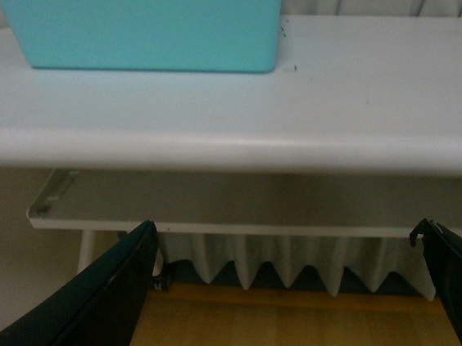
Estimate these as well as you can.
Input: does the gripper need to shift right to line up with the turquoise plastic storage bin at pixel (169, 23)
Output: No
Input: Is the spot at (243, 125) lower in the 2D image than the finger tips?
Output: No
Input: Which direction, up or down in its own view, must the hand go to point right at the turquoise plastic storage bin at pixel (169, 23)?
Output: up
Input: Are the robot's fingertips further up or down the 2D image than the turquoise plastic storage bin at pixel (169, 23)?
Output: Down
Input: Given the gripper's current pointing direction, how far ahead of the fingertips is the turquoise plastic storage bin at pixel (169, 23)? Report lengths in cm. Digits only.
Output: 24.6
